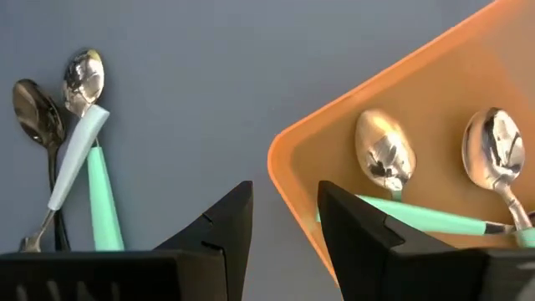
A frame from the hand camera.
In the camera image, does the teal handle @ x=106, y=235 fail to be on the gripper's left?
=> no
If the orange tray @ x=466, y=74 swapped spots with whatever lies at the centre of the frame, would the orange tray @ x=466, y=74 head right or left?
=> left
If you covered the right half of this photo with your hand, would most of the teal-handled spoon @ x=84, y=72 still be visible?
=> yes
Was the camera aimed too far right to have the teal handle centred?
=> yes
